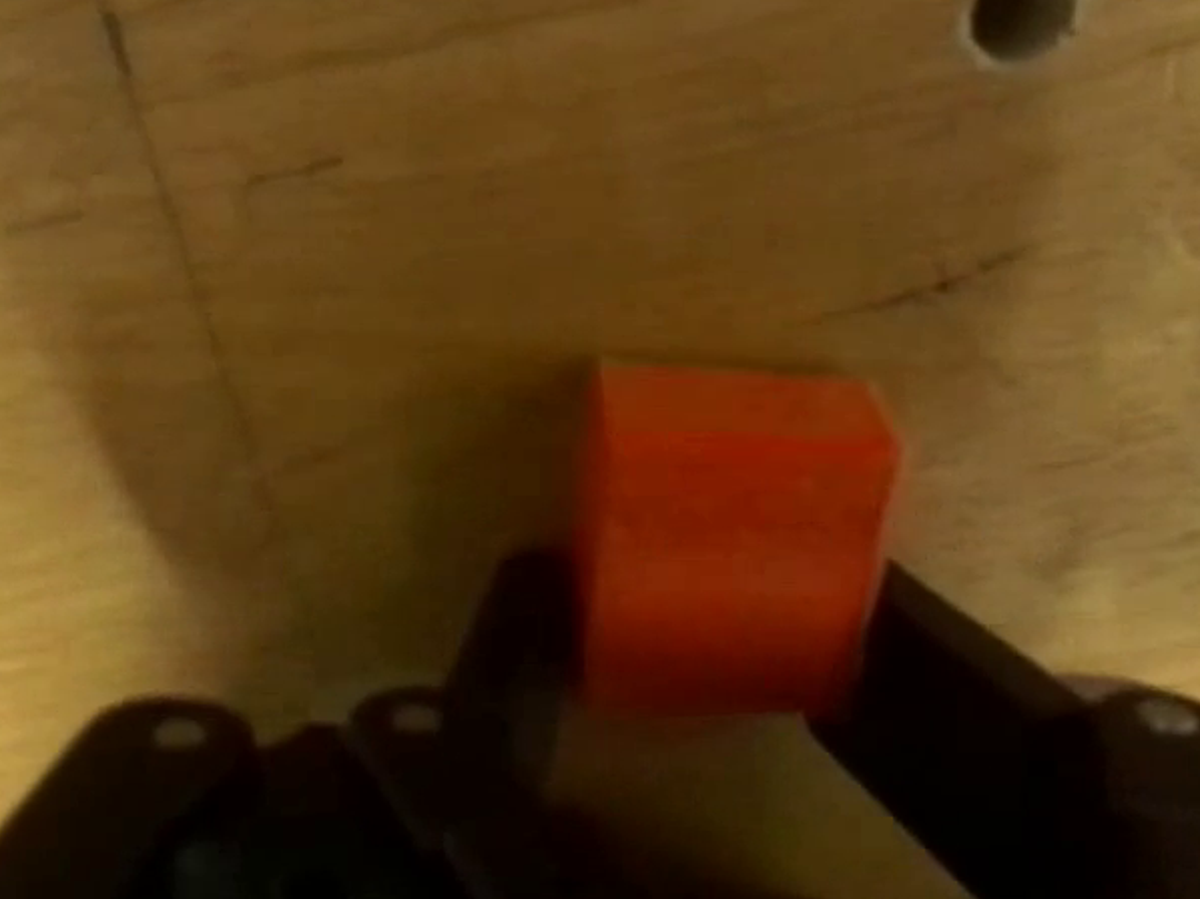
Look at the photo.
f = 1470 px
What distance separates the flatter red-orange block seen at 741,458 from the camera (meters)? 0.134 m from the camera.
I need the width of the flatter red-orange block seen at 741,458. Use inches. It measures about 1.1 in.
